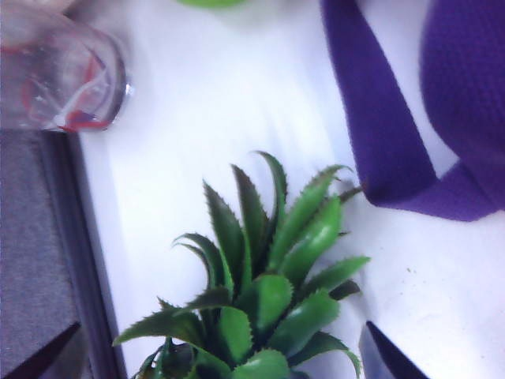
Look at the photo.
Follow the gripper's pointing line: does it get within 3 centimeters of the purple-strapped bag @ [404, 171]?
no
